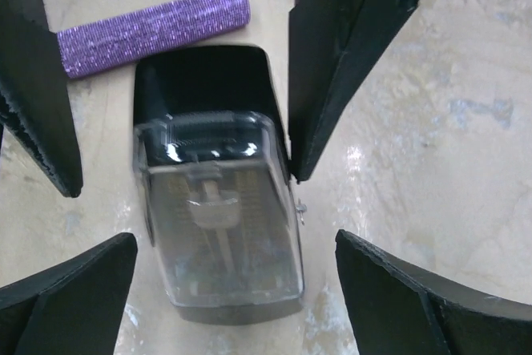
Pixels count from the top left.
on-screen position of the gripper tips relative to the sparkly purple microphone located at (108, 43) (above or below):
below
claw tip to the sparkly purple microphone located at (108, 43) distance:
25.8 cm
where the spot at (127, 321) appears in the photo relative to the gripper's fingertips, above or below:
below
